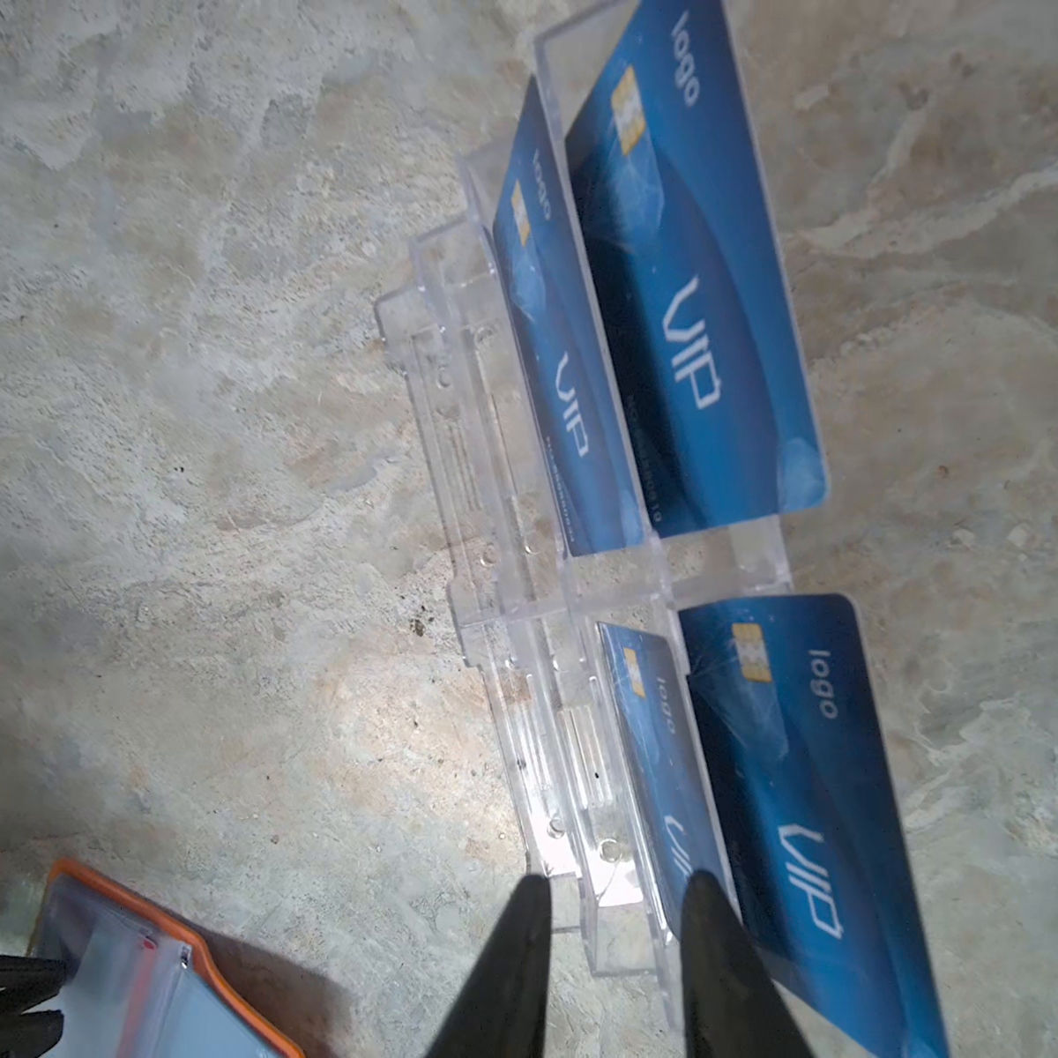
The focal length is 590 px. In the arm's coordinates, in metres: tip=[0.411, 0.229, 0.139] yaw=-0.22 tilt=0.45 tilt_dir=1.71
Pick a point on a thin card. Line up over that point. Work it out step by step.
Thin card: pixel (538, 255)
Spot straight below the gripper: (655, 700)
Gap right in the picture ~ -0.020 m
Gap up in the picture ~ 0.114 m
Picture right, in the arm's axes = (cos(yaw), sin(yaw)) = (cos(-0.22), sin(-0.22)) = (0.976, -0.218)
Picture up, in the arm's axes = (-sin(yaw), cos(yaw)) = (0.218, 0.976)
Move = gap right * picture right + gap up * picture up = -0.020 * (0.976, -0.218) + 0.114 * (0.218, 0.976) = (0.005, 0.116) m
Goal = tip + move = (0.411, 0.229) + (0.005, 0.116) = (0.416, 0.345) m
Length of the move = sqrt(0.005**2 + 0.116**2) = 0.116 m
Lined up before the move (within 0.02 m)? 0.116 >= 0.02, so no
